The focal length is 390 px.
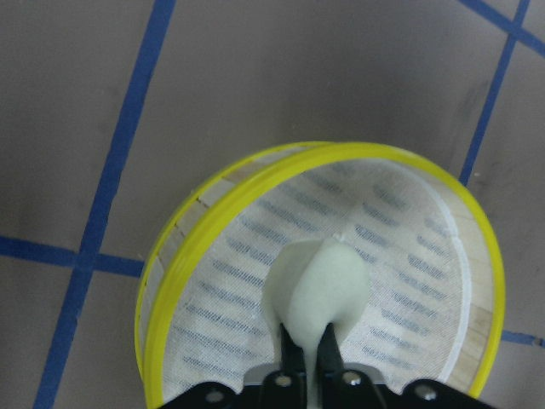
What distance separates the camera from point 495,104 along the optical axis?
0.30 metres

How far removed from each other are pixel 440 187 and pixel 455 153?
8.1cm

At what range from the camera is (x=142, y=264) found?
0.739 ft

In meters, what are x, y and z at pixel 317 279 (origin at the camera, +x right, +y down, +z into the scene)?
(0.016, 0.030, 0.158)

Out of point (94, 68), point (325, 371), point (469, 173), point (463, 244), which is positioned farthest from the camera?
point (469, 173)

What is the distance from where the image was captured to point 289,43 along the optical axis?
0.774 ft

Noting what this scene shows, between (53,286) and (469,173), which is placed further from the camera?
(469,173)

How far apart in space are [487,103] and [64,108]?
0.29 meters

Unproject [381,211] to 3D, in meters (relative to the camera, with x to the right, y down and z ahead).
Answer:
(0.066, 0.005, 0.245)

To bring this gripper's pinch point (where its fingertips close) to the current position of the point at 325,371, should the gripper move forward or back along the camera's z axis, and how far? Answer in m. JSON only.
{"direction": "back", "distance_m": 0.038}

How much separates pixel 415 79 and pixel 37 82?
23.0cm

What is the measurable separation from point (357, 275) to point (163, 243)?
0.344ft

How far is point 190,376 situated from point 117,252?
0.08 m

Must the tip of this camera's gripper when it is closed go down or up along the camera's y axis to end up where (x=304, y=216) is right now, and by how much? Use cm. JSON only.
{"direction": "up", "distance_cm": 5.1}

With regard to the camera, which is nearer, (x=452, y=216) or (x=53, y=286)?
(x=53, y=286)

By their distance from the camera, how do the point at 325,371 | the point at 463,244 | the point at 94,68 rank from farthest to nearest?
the point at 463,244, the point at 94,68, the point at 325,371

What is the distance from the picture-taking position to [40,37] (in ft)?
0.62

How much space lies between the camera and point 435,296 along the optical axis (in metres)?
0.27

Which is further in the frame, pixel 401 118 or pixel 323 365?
pixel 401 118

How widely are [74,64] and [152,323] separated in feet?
0.44

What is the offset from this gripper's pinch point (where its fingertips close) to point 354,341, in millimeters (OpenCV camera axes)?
(39, 31, 97)

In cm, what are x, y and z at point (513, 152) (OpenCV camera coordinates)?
(19.3, -4.2, 32.0)

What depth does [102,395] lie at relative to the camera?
229 mm

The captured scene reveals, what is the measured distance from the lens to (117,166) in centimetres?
21.2

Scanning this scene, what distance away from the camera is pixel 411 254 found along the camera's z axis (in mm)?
258

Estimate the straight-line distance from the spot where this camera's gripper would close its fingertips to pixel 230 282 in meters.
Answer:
0.07

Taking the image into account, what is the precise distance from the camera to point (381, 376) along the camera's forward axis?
12.1 centimetres
